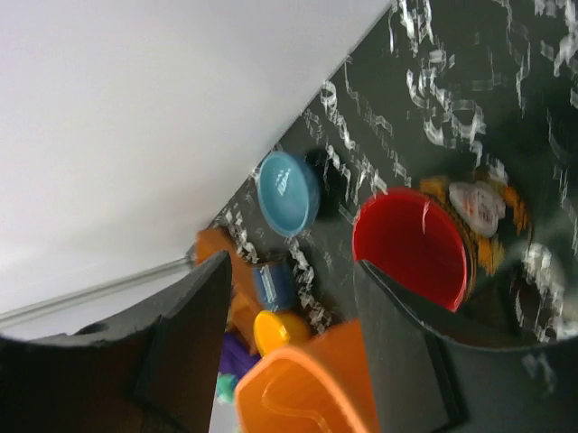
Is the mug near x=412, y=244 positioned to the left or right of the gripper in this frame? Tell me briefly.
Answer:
The answer is right.
